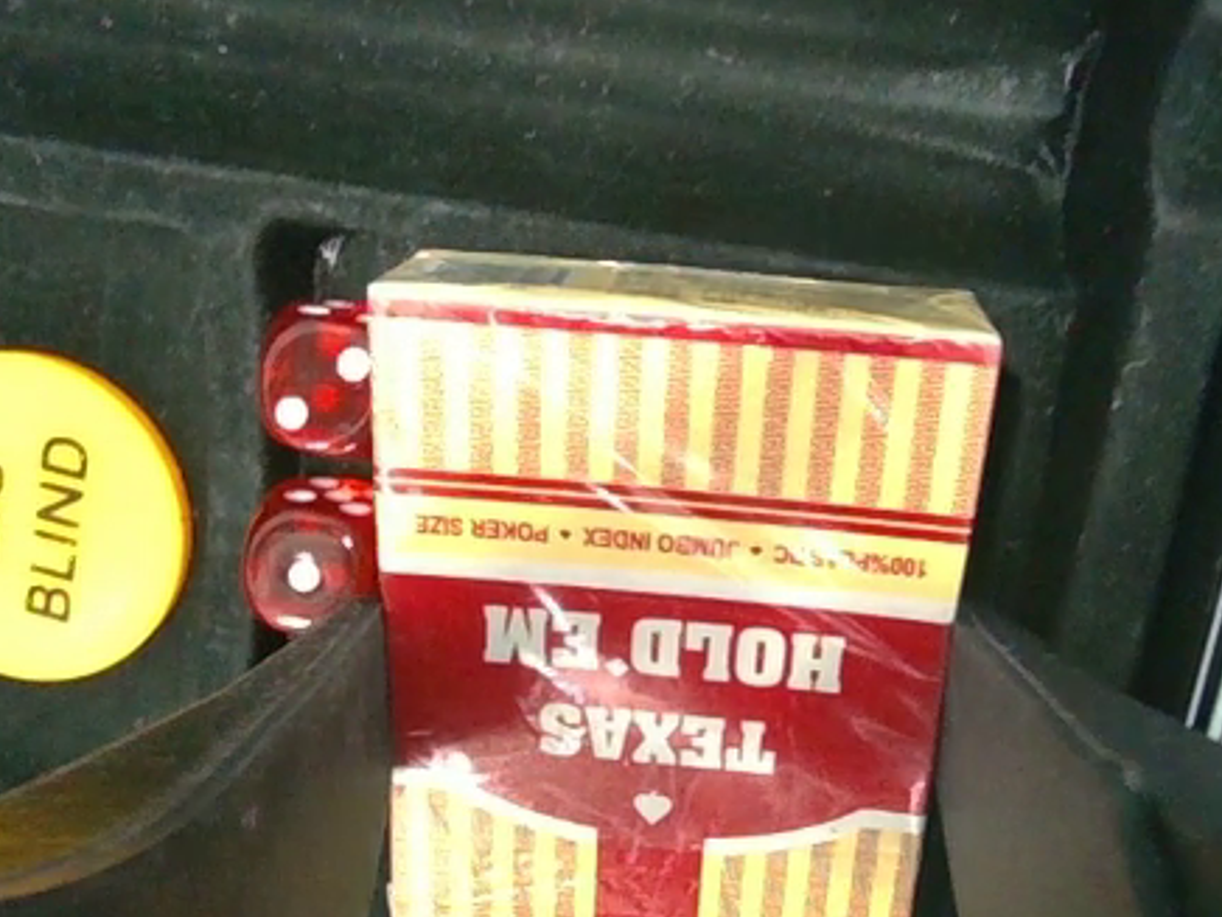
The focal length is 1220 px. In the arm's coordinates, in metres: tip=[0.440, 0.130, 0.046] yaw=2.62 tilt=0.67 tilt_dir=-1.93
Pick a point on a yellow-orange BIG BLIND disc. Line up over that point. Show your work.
Yellow-orange BIG BLIND disc: pixel (21, 483)
Going straight down, the gripper lands at: (673, 625)
Error right in the picture ≈ -0.096 m
Error up in the picture ≈ 0.012 m
Picture right, in the arm's axes = (cos(yaw), sin(yaw)) = (cos(2.62), sin(2.62)) = (-0.867, 0.498)
Picture up, in the arm's axes = (-sin(yaw), cos(yaw)) = (-0.498, -0.867)
Move = error right × picture right + error up × picture up = -0.096 × (-0.867, 0.498) + 0.012 × (-0.498, -0.867) = (0.077, -0.058) m
Goal = tip + move = (0.440, 0.130) + (0.077, -0.058) = (0.517, 0.072) m
Length of the move = √(0.077² + (-0.058)²) = 0.096 m
Lined up already (within 0.02 m)? 0.096 ≥ 0.02, so no
